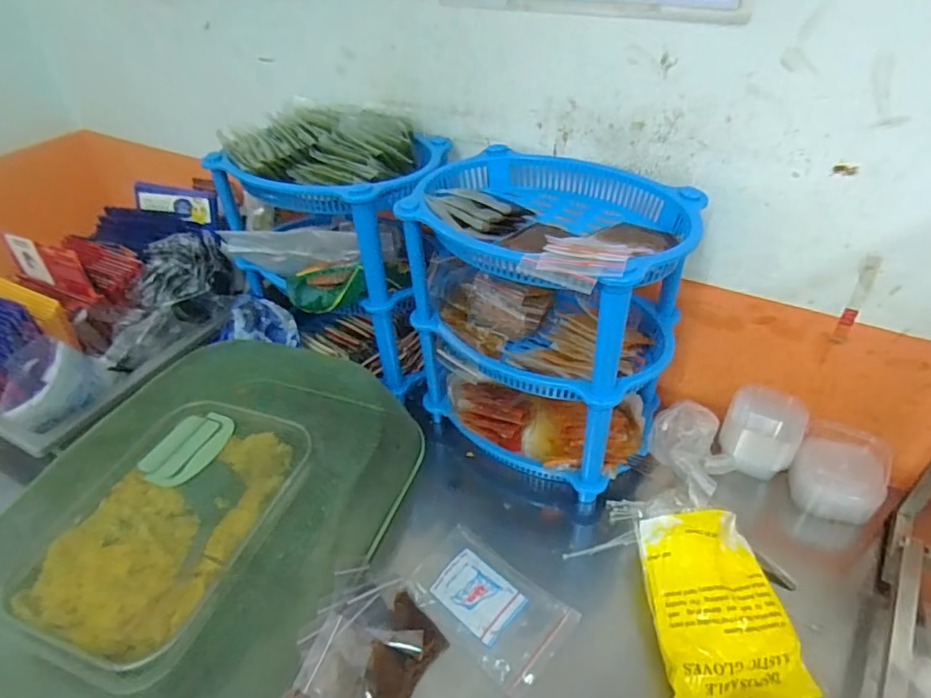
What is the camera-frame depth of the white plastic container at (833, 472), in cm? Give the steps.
Edge pixels: (788, 472), (890, 472)
Actual size parallel to the image plane ~ 11.2 cm
Apparent size = 890 - 788 = 102 px
Focal length ~ 560 px
Distance = focal length * actual size / apparent size = 560 * 11.2 / 102 = 61.5 cm
